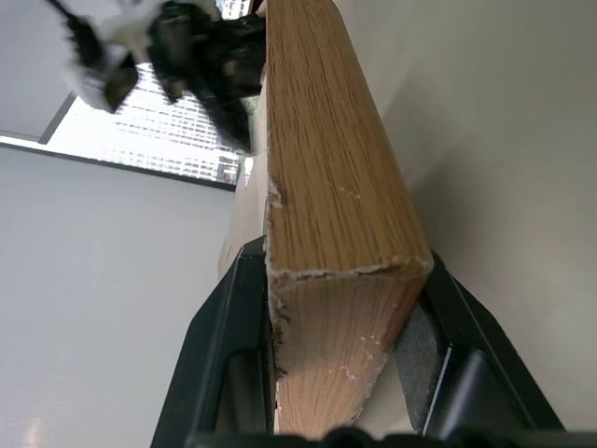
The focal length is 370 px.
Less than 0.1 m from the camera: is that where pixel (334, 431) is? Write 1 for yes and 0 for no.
1
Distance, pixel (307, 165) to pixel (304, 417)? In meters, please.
In the real scene, pixel (307, 165) and pixel (304, 417) are separated by 0.076 m, point to point.
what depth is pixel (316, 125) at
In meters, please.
The distance from the camera to pixel (316, 125) comes out to 0.080 m.
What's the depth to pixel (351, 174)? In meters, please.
In camera coordinates, pixel (351, 174) has a depth of 0.071 m.
